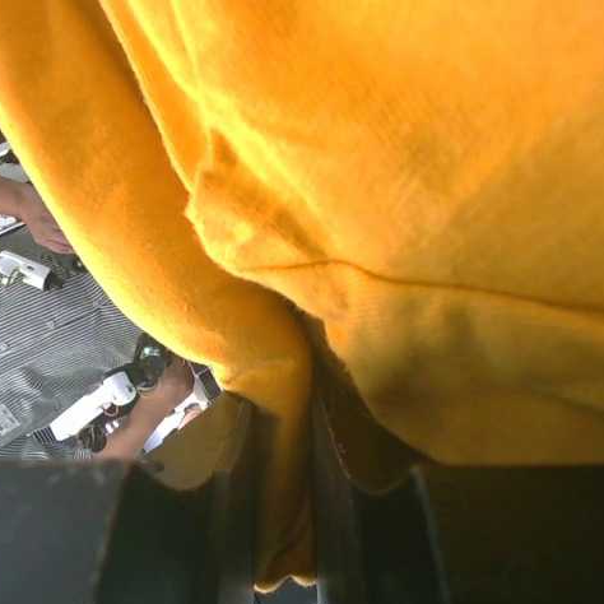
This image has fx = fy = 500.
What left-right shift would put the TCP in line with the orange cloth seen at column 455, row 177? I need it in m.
right: 0.025
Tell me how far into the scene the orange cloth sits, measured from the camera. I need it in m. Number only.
0.071
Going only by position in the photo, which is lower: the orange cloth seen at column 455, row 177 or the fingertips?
the fingertips
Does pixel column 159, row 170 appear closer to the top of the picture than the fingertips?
yes
